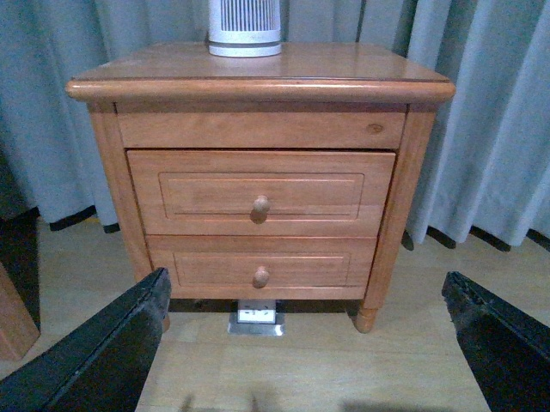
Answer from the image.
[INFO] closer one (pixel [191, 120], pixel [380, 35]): Pixel [191, 120].
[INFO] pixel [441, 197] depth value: 880 mm.
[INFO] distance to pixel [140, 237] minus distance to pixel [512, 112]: -184 mm.
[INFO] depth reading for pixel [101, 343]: 69 mm.
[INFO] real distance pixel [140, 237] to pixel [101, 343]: 492 mm.
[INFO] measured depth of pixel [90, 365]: 65 mm.
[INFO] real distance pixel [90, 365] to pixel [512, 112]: 873 mm.
